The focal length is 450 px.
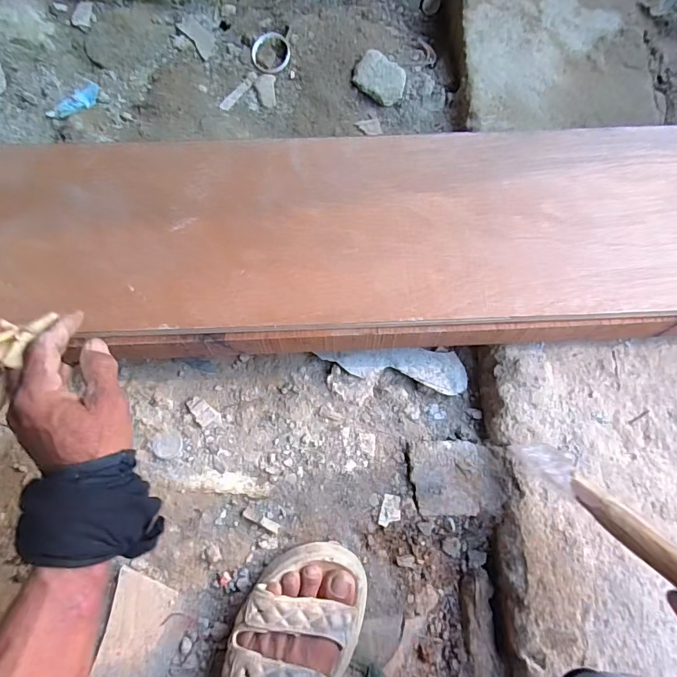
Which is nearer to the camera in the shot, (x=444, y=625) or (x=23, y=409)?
(x=23, y=409)

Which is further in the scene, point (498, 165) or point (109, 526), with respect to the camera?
point (498, 165)

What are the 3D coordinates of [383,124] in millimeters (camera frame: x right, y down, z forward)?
(60, -288, 601)

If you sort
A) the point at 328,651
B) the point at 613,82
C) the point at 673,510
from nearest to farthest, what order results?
1. the point at 328,651
2. the point at 673,510
3. the point at 613,82

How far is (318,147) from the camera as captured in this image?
519 mm

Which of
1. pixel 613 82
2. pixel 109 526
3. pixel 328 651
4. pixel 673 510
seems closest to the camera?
pixel 109 526

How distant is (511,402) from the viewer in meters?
0.478

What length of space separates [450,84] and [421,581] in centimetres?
62.2

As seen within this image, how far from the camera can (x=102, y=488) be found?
300 millimetres

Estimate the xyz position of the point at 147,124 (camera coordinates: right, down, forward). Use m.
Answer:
(-0.255, -0.286, 0.597)

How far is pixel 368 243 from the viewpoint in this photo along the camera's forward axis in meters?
0.465

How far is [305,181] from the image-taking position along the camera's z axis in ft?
1.620

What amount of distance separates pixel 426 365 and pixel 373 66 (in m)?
0.406

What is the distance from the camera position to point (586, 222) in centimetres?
48.3

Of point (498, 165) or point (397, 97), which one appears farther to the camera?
point (397, 97)

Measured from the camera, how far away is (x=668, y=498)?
46.9cm

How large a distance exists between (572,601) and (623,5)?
75.6 cm

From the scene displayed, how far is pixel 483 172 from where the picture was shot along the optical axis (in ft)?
1.655

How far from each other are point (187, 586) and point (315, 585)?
0.443ft

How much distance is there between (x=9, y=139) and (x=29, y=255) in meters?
0.260

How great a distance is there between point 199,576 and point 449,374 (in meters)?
0.345

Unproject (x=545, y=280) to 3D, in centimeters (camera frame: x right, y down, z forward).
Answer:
(20.9, -5.9, 45.0)

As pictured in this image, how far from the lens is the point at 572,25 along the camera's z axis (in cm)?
60.3
